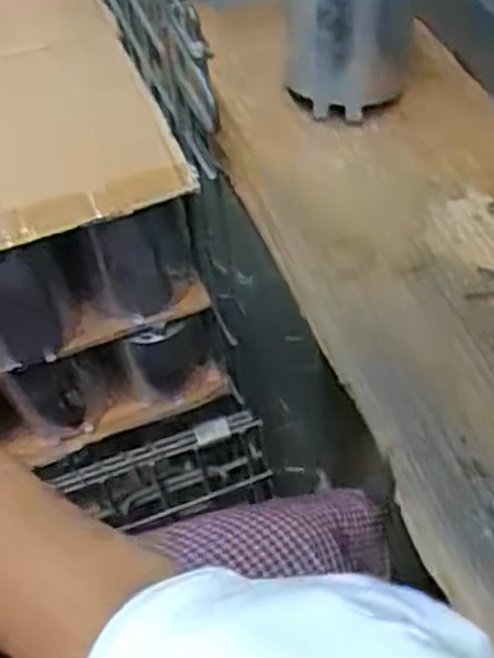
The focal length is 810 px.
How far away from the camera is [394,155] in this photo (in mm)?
555

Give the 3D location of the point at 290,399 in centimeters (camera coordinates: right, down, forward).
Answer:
(7.7, 12.2, 140.3)

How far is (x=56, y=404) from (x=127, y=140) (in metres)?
0.267

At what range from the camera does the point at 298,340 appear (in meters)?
1.409

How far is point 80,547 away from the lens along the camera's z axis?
26.8 cm

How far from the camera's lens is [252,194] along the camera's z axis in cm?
55.4

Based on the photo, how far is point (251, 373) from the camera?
1.413 meters

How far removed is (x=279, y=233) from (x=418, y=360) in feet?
0.470

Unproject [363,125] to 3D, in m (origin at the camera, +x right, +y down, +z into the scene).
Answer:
(0.084, -0.146, 0.582)

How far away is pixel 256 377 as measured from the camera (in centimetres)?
141.4

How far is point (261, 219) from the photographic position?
1.821 ft

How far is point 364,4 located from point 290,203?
13.5 centimetres

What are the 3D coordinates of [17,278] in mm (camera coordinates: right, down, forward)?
(-166, -37, 598)

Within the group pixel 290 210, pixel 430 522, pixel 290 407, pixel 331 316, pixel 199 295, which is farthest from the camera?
pixel 290 407

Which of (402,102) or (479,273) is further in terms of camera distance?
(402,102)

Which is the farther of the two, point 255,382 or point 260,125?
point 255,382

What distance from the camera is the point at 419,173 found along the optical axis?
54.2cm

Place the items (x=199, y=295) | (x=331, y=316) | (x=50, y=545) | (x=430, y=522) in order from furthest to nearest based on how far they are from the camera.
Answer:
(x=199, y=295)
(x=331, y=316)
(x=430, y=522)
(x=50, y=545)

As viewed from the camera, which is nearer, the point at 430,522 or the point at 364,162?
the point at 430,522

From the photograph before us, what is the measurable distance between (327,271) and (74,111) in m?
0.382

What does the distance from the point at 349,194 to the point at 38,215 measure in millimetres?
208

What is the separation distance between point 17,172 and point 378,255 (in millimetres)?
459

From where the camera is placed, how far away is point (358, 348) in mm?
459
